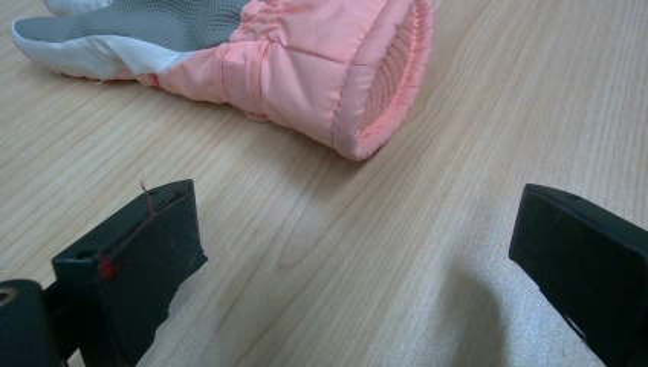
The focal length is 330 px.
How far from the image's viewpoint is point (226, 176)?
0.131 meters

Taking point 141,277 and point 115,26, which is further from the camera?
point 115,26

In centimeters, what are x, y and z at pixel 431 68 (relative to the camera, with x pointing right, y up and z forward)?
(5.2, 5.6, 15.9)

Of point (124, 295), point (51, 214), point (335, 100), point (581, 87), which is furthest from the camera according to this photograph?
point (581, 87)

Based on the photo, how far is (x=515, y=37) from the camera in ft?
0.553

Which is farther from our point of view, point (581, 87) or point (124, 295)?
point (581, 87)

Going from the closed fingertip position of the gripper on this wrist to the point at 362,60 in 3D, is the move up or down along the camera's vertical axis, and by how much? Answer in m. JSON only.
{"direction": "up", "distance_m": 0.045}

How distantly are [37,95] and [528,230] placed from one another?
0.216 meters

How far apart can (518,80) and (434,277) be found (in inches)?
4.15

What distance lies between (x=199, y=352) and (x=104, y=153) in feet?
0.312

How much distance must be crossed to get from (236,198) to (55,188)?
7.5cm

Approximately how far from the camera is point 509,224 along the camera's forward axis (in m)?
0.114

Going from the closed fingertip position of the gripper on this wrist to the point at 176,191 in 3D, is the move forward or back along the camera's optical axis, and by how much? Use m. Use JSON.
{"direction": "back", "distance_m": 0.032}

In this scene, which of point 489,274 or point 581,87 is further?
point 581,87

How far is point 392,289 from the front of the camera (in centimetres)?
10.4

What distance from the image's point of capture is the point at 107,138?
0.145 m

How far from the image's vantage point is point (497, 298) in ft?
0.331

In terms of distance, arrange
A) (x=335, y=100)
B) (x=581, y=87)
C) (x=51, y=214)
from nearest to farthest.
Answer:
1. (x=335, y=100)
2. (x=51, y=214)
3. (x=581, y=87)

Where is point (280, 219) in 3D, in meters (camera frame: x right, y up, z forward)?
(-0.016, -0.013, 0.119)

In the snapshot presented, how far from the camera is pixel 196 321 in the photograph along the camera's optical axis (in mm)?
102

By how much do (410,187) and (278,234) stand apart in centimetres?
5.1

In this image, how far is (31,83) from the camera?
0.552ft

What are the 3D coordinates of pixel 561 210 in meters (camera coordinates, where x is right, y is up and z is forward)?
(0.052, -0.006, 0.072)

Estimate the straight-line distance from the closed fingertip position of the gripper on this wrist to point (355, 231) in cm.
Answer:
0.9

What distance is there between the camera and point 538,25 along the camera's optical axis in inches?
6.82

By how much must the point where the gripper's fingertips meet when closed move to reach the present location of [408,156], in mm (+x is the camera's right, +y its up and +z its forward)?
(24, 18, 18)

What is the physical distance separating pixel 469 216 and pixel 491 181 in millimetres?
18
